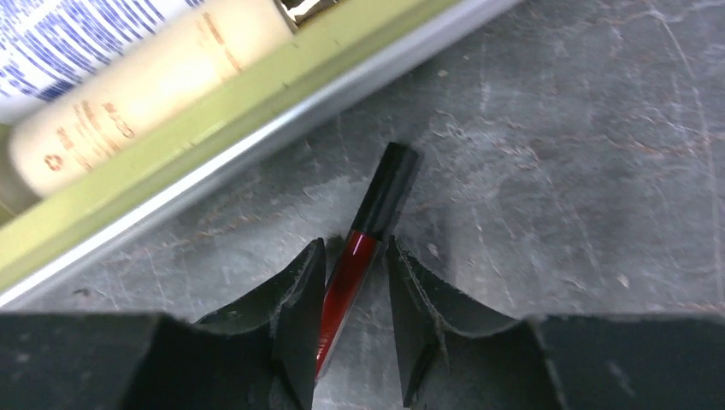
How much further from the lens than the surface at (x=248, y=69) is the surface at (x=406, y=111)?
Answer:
61 mm
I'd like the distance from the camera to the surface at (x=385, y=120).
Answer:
159 mm
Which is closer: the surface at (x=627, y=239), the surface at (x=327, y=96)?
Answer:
the surface at (x=327, y=96)
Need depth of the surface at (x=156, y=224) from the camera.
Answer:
111 mm
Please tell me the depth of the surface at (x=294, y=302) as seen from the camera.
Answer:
84 mm
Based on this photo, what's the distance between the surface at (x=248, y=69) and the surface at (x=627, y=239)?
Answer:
148 mm
